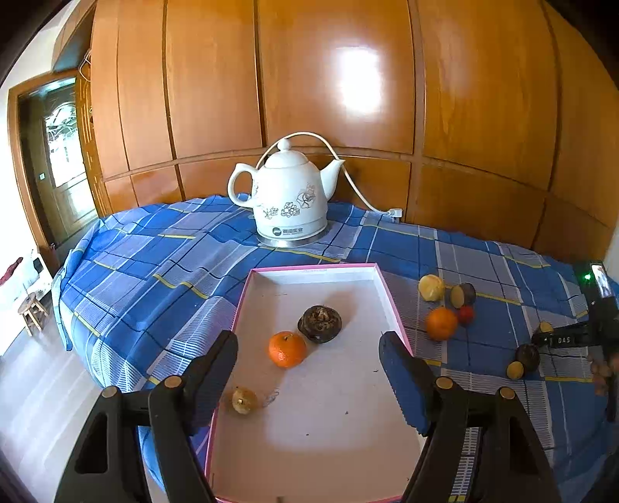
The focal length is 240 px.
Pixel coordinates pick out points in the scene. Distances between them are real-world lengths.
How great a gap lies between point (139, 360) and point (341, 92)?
0.624 metres

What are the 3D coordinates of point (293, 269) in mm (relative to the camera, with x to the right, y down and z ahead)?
(-20, 0, 349)

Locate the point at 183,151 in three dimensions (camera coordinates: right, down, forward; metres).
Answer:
(-0.426, -0.403, 0.662)

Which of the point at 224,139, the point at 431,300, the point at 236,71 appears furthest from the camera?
the point at 224,139

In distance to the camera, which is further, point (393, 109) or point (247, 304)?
point (393, 109)

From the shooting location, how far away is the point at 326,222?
1.624ft

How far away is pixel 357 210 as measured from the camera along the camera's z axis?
22.82 inches

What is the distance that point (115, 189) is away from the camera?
2.994ft

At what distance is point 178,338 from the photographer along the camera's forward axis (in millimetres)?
274

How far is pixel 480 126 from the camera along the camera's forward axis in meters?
0.347

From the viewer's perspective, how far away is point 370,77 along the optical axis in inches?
15.05

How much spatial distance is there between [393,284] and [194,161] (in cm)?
71.8

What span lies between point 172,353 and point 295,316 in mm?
172

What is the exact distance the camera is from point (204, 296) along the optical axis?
1.144 ft

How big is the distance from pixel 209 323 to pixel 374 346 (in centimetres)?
20.4

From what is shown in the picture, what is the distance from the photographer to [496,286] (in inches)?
13.14

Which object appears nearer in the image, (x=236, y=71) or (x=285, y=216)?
(x=285, y=216)

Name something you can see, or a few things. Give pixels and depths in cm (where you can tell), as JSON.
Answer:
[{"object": "orange mandarin", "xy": [287, 349], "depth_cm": 22.8}, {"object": "small yellowish fruit", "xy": [243, 401], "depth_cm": 18.9}, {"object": "dark round fruit", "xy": [320, 323], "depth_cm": 26.3}, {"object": "blue checked tablecloth", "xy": [154, 263]}, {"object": "pink-rimmed white tray", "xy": [347, 426], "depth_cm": 18.5}, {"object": "white electric kettle", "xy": [288, 201], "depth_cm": 40.8}]
